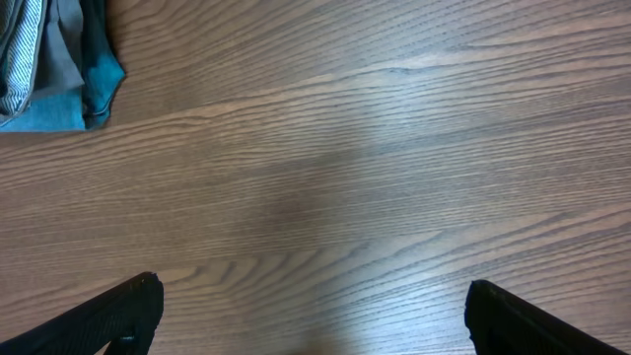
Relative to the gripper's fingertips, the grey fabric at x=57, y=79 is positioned 211 mm to the left, 31 mm up and 197 mm forward.
